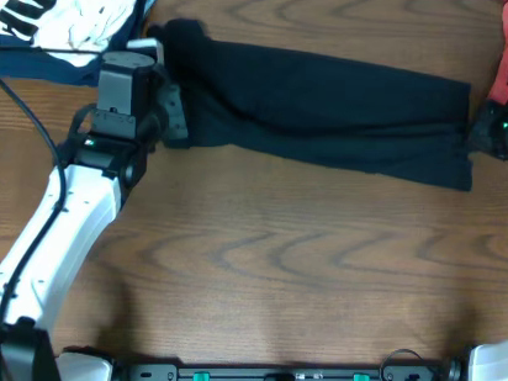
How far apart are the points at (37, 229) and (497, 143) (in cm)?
59.8
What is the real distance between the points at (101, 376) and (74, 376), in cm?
8.1
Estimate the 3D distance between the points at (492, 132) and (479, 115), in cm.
3.0
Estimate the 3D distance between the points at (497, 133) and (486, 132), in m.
0.02
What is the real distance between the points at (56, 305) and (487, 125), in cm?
61.0
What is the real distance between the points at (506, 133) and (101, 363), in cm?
59.0
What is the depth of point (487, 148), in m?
0.79
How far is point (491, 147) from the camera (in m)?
0.79
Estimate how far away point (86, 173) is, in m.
0.55
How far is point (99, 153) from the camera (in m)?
0.57
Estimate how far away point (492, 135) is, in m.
0.77
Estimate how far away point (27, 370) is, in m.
0.40
